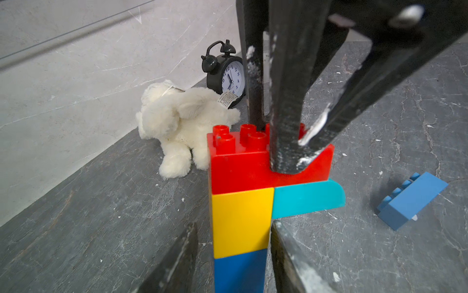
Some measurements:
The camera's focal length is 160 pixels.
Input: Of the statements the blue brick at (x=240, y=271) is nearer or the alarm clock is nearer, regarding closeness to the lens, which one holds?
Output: the blue brick is nearer
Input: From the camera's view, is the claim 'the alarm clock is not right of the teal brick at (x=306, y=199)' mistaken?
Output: no
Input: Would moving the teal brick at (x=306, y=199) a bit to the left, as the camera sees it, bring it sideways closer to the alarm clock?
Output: yes
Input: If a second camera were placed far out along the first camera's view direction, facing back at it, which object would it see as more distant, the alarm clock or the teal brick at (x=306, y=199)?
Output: the teal brick
